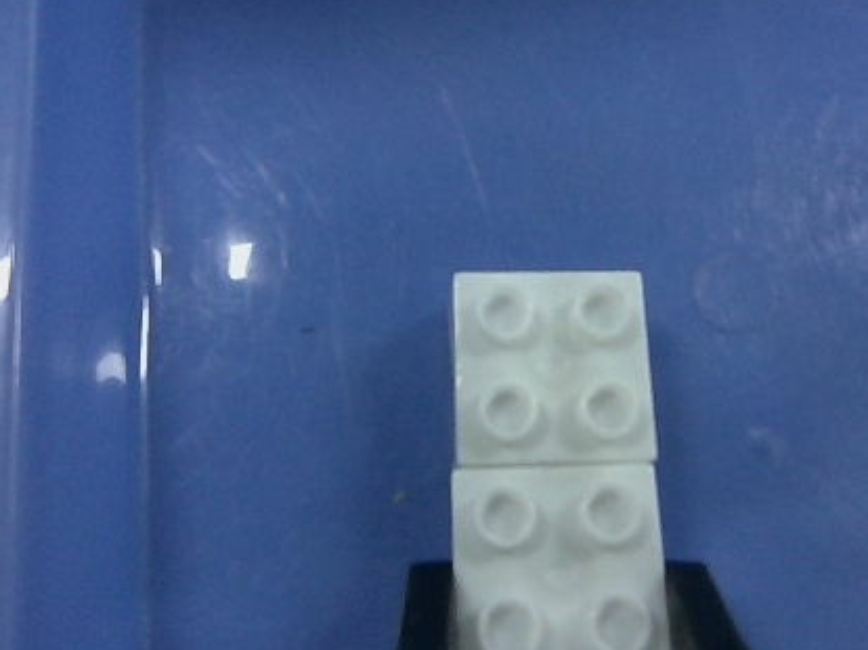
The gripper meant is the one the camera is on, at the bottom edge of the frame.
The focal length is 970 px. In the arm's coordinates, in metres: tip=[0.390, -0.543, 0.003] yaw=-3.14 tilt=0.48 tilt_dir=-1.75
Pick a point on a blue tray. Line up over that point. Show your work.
Blue tray: pixel (40, 399)
Spot straight below the gripper: (560, 630)
Offset right in the picture ≈ -0.081 m
Offset up in the picture ≈ 0.033 m
Picture right, in the arm's axes = (cos(yaw), sin(yaw)) = (cos(-3.14), sin(-3.14)) = (-1.000, -0.002)
Picture up, in the arm's axes = (-sin(yaw), cos(yaw)) = (0.002, -1.000)
Move = offset right × picture right + offset up × picture up = -0.081 × (-1.000, -0.002) + 0.033 × (0.002, -1.000) = (0.081, -0.033) m
New position = tip + move = (0.390, -0.543) + (0.081, -0.033) = (0.471, -0.576) m
Distance to move = √(0.081² + (-0.033)²) = 0.087 m
Already lined up (within 0.02 m)? 0.087 ≥ 0.02, so no
